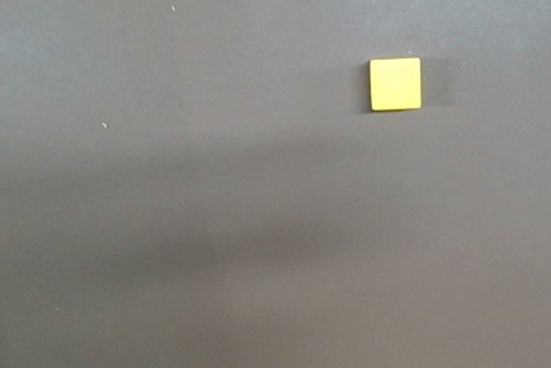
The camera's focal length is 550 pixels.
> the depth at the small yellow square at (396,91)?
approx. 58 centimetres
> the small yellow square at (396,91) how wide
approx. 5 centimetres
